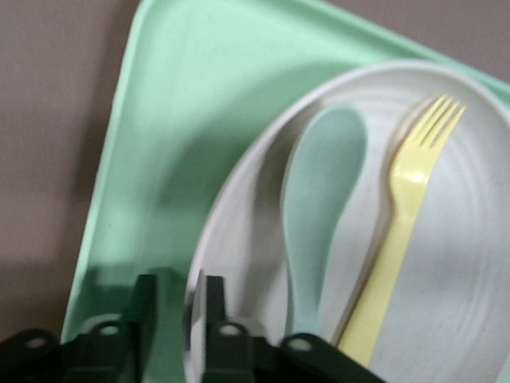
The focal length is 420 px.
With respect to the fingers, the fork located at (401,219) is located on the right.
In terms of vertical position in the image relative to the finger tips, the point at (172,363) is further down.
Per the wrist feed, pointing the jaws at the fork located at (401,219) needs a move up.
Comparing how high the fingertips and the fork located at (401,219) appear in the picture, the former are lower.
